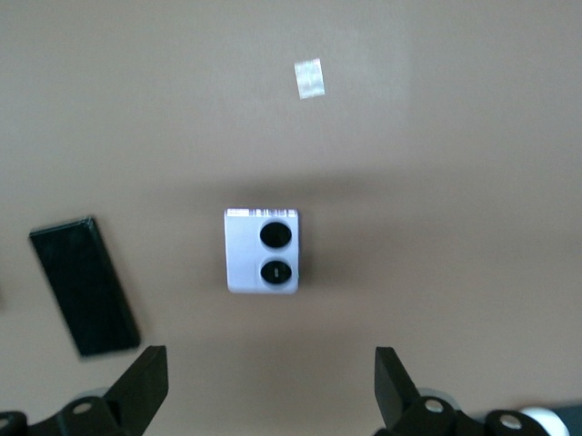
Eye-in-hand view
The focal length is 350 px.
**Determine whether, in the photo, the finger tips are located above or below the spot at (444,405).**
above

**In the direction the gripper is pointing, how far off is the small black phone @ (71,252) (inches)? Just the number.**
8.1

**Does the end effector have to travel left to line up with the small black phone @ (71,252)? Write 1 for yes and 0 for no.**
1

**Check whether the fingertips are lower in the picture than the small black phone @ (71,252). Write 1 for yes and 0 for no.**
1

